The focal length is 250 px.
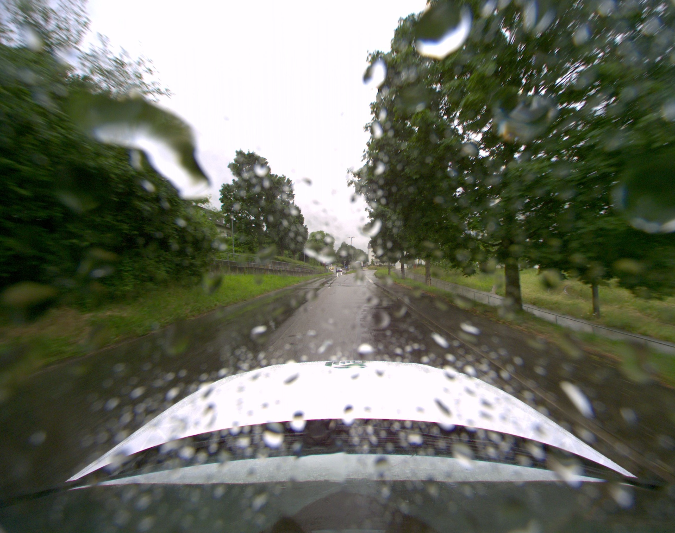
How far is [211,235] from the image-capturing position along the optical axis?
10.2 m

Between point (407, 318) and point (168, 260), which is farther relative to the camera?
point (168, 260)

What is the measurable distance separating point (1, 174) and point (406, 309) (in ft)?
31.1

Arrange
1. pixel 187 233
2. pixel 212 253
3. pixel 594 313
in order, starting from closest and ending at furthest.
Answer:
pixel 187 233, pixel 212 253, pixel 594 313

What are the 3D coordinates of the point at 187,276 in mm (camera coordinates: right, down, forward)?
(-6050, 454, 9880)

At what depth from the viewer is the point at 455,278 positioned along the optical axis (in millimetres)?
35479

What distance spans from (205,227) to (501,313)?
10424 mm

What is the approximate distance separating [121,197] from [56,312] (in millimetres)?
3138

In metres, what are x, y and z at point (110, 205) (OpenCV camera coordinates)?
(-7.02, -1.79, 7.66)

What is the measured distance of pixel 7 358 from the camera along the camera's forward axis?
3918mm

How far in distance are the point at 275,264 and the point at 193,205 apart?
22040 mm

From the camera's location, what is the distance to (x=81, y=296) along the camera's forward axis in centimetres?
597

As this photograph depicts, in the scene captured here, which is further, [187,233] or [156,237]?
[187,233]

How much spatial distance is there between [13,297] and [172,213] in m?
3.77

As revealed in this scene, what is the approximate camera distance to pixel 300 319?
281 inches

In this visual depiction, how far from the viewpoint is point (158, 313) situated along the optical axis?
285 inches

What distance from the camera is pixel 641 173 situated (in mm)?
3926

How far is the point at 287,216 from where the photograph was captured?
2940 cm

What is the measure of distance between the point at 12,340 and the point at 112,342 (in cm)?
135

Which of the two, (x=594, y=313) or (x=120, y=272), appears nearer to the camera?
(x=120, y=272)

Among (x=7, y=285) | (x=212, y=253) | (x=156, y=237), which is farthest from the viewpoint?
(x=212, y=253)

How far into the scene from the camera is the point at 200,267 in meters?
11.3

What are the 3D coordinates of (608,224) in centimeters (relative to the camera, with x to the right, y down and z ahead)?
(422, -64, 401)
